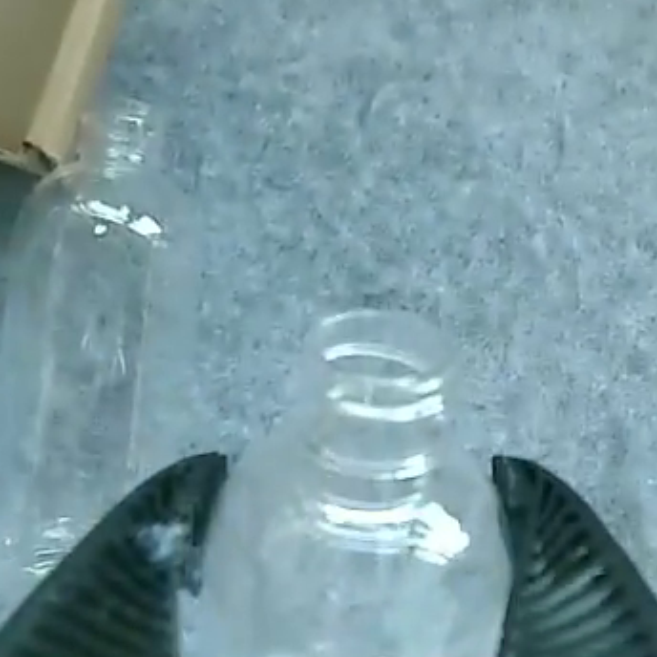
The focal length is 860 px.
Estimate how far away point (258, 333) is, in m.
0.226
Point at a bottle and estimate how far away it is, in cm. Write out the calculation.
Pixel: (102, 308)
Edge pixels: (2, 342), (186, 361)
Apparent span = √((186 - 2)² + (361 - 342)²) = 185 px
Physical span ≈ 4.4 cm
Distance from the camera = focal length · physical span / apparent span = 860 · 4.4 / 185 = 20.5 cm
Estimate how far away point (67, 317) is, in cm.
21.4
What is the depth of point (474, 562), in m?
0.113
